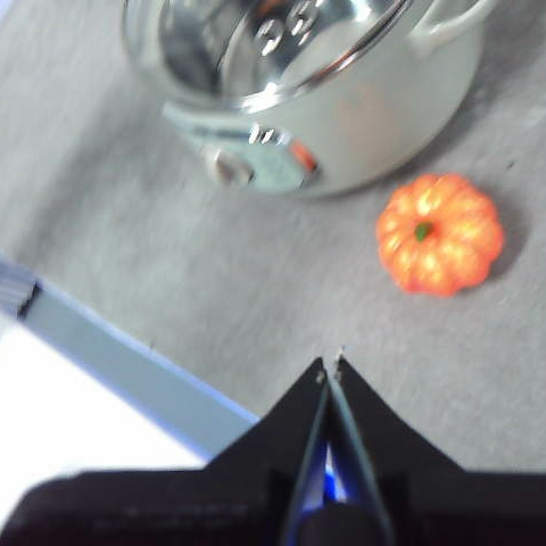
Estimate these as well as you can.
1. Looking at a see-through print of this image from behind, is the lid to the left or right of the orange pumpkin?
right
2. The orange pumpkin lands on which side, left or right, if the image is flipped side-to-side?
left
3. Working up from the photo's lower edge, would the lid be met later than the orange pumpkin?
yes
4. If pixel rows were numbered from the bottom of the photo upward, which of the orange pumpkin or the lid would sit on a higher-numbered row?
the lid
